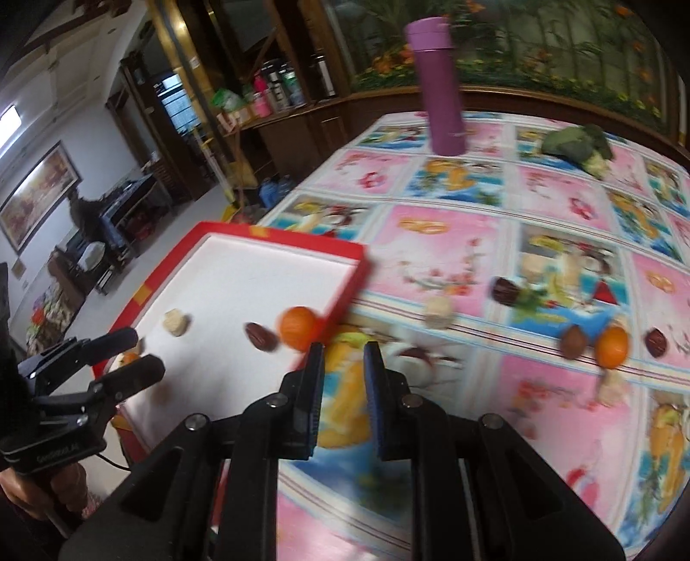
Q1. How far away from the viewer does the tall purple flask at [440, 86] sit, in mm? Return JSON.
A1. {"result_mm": 277}

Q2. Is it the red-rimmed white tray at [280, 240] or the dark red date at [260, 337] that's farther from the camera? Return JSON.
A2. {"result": "red-rimmed white tray"}

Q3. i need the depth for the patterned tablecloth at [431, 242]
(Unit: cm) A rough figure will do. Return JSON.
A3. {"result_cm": 24}

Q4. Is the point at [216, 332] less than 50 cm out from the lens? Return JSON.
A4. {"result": true}

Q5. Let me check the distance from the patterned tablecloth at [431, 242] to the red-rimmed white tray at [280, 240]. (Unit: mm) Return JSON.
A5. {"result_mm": 154}

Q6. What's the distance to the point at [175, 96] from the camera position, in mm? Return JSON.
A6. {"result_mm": 3307}

